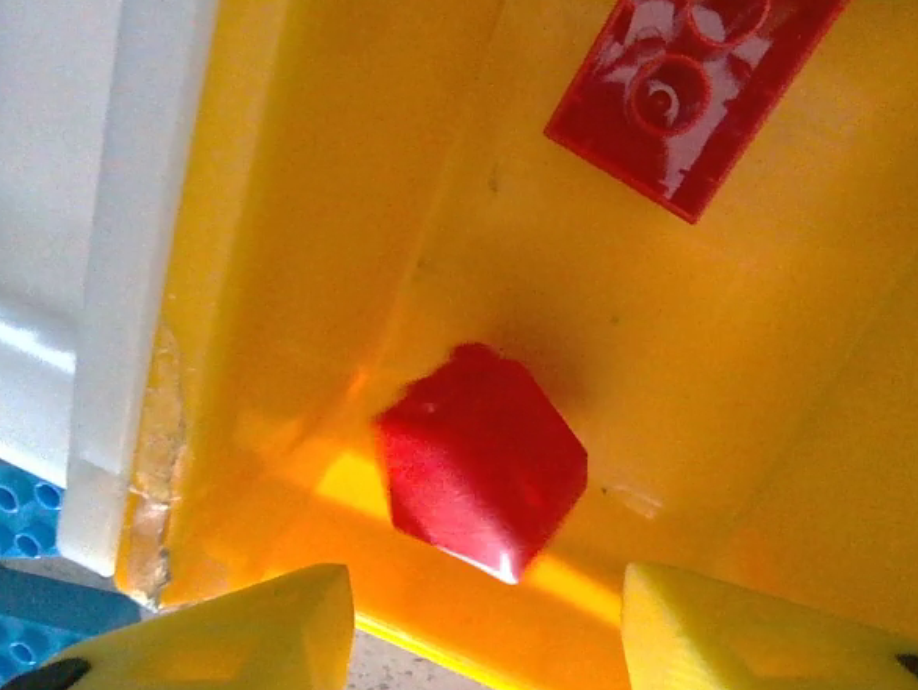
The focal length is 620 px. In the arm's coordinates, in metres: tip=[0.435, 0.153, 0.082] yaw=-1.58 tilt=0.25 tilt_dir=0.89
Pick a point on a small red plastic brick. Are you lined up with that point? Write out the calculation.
Small red plastic brick: at (483, 463)
Spot straight below the gripper: (510, 511)
Offset right in the picture ≈ -0.006 m
Offset up in the picture ≈ 0.008 m
Picture right, in the arm's axes = (cos(yaw), sin(yaw)) = (cos(-1.58), sin(-1.58)) = (-0.009, -1.000)
Picture up, in the arm's axes = (-sin(yaw), cos(yaw)) = (1.000, -0.009)
Move = offset right × picture right + offset up × picture up = -0.006 × (-0.009, -1.000) + 0.008 × (1.000, -0.009) = (0.008, 0.006) m
Goal = tip + move = (0.435, 0.153) + (0.008, 0.006) = (0.443, 0.159) m
Distance to move = √(0.008² + 0.006²) = 0.010 m
Lined up (within 0.02 m)? 0.010 < 0.02, so yes
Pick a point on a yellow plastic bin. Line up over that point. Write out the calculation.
Yellow plastic bin: at (342, 187)
Spot straight below the gripper: (510, 511)
Offset right in the picture ≈ -0.024 m
Offset up in the picture ≈ 0.059 m
Picture right, in the arm's axes = (cos(yaw), sin(yaw)) = (cos(-1.58), sin(-1.58)) = (-0.009, -1.000)
Picture up, in the arm's axes = (-sin(yaw), cos(yaw)) = (1.000, -0.009)
Move = offset right × picture right + offset up × picture up = -0.024 × (-0.009, -1.000) + 0.059 × (1.000, -0.009) = (0.059, 0.023) m
Goal = tip + move = (0.435, 0.153) + (0.059, 0.023) = (0.494, 0.176) m
Distance to move = √(0.059² + 0.023²) = 0.063 m
Lined up before the move (within 0.02 m)? 0.063 ≥ 0.02, so no
